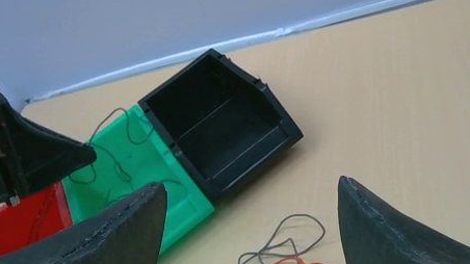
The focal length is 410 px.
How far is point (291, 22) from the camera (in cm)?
64.7
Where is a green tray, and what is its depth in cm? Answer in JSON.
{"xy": [149, 162], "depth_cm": 54.9}
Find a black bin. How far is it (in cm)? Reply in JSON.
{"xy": [225, 126], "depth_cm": 53.9}
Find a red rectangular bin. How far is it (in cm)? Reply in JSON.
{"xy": [11, 228], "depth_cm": 49.3}
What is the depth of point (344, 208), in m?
0.139
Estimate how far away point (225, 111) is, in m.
0.559
